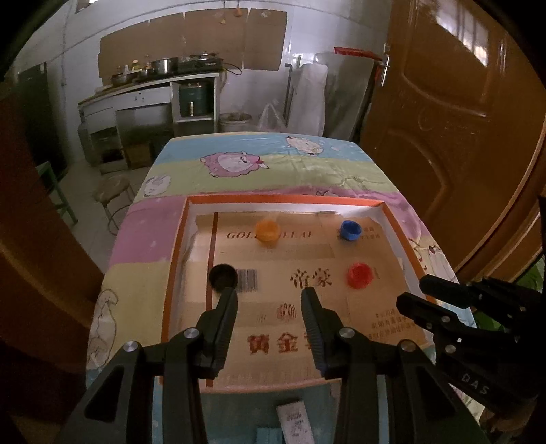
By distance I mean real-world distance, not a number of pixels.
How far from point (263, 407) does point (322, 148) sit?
535 millimetres

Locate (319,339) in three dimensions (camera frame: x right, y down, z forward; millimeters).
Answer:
(20, 42, 79)

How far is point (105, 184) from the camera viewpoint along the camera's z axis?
0.921 m

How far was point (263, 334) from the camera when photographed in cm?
18.8

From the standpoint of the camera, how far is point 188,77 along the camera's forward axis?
1.025 meters

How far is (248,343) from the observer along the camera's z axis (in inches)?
7.13

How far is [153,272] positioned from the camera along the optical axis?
216mm

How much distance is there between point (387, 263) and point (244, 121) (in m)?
1.664

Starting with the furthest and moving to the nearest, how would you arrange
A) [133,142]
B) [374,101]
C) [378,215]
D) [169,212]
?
[133,142] > [374,101] > [378,215] > [169,212]

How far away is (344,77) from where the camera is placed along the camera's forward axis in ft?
3.669

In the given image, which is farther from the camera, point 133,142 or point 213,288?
point 133,142

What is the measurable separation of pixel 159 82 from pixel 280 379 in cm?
165.6

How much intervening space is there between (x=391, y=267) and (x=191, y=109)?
1.661 m

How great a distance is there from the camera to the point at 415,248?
29.1cm

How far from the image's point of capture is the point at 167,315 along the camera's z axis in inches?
6.52

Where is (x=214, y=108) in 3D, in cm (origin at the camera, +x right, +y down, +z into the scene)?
(-42.4, -97.4, 131.3)

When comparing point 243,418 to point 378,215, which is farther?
point 378,215

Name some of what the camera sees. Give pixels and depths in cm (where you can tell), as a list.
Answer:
- stool [113, 195]: 87.5 cm
- pastel sheep-print cloth [273, 164]: 39.7 cm
- brown door [444, 102]
- shallow cardboard tray [177, 239]: 22.0 cm
- small white card [295, 420]
